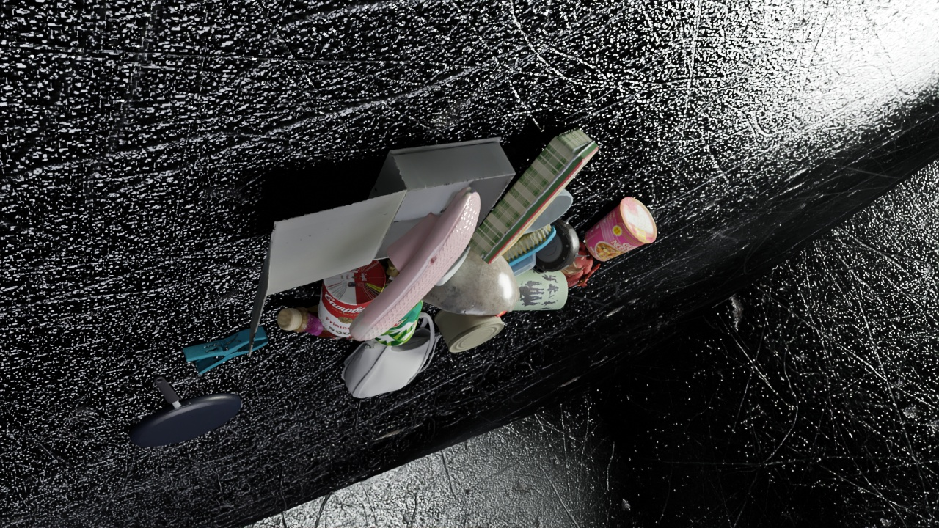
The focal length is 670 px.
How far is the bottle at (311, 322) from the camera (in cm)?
105.4
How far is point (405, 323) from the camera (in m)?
1.071
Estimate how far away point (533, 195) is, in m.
0.899
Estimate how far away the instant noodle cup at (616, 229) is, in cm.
127.9
